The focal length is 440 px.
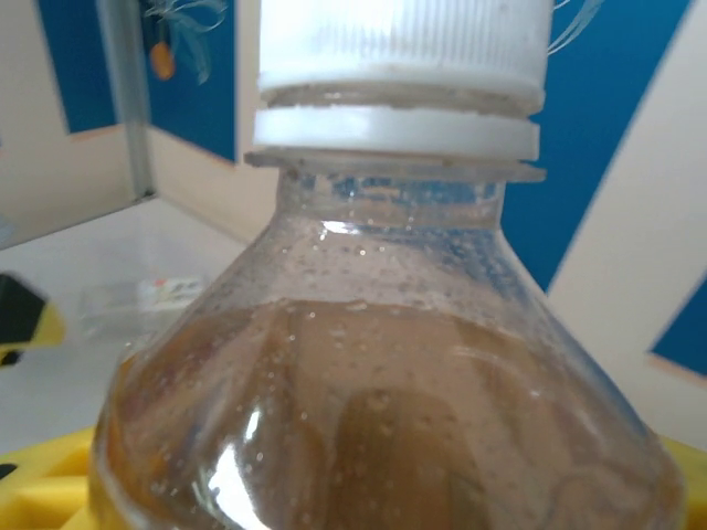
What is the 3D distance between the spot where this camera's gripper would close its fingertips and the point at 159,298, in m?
0.539

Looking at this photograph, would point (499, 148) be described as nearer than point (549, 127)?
Yes

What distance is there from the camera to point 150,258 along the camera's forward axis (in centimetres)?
71.4

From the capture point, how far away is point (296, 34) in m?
0.074

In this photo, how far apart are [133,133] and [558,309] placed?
0.824 m

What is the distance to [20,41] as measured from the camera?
0.658 meters

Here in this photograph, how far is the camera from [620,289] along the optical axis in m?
0.486

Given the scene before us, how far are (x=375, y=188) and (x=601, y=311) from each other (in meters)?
0.523

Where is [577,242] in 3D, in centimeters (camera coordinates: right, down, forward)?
(25.7, -2.6, 49.1)

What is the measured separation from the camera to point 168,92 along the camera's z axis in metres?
0.783

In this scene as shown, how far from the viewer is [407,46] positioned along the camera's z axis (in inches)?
2.83

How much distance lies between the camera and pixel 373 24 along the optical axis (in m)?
0.072

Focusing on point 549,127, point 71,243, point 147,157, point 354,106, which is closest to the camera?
point 354,106

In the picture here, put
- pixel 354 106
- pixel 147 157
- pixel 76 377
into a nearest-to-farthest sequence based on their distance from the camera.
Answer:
pixel 354 106, pixel 76 377, pixel 147 157

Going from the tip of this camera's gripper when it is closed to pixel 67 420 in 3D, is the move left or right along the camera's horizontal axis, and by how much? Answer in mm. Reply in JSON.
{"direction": "left", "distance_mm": 308}

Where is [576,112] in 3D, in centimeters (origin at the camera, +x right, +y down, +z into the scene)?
(22.9, -15.6, 43.9)

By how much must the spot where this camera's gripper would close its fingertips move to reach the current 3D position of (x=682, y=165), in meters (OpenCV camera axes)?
(0.312, -0.128, 0.313)

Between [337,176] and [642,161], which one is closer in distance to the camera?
[337,176]

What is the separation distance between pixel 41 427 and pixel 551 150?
24.42 inches

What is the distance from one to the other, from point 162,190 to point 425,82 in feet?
3.125

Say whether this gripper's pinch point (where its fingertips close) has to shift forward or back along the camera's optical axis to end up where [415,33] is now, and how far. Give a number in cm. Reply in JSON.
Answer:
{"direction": "back", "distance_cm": 2.2}

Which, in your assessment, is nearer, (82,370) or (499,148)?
(499,148)

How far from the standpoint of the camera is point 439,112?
75 mm

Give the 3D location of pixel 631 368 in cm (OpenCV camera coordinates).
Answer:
(33.6, 12.4, 51.5)

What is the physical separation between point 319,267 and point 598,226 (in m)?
0.480

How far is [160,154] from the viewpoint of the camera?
2.865 feet

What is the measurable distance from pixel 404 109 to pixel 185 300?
55.5 cm
